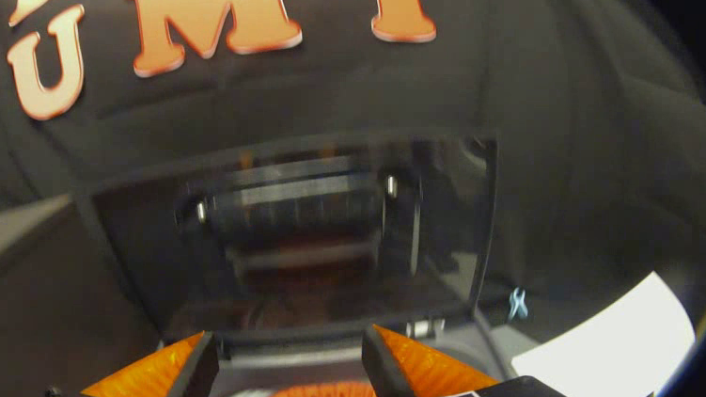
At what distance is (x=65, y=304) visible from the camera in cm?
17.5

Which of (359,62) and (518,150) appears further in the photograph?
(518,150)

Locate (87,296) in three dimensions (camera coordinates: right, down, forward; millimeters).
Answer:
(-275, 123, 213)

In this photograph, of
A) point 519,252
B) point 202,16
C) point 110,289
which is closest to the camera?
point 110,289

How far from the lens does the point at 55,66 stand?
40.2 cm

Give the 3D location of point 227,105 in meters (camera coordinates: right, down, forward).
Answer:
(-0.259, -0.231, 0.578)

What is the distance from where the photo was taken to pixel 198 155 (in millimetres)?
609

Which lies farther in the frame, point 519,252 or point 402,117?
point 519,252

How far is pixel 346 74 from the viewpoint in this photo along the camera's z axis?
60.4 cm

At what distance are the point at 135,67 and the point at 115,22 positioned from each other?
0.168 m

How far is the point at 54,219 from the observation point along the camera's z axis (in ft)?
0.617

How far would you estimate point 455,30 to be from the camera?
60.3 cm

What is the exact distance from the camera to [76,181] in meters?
0.551

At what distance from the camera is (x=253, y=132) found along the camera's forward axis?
2.017 feet

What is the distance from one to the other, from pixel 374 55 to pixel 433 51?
152mm

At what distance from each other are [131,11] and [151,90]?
25.5 centimetres

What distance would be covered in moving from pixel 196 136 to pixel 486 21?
81.7 cm
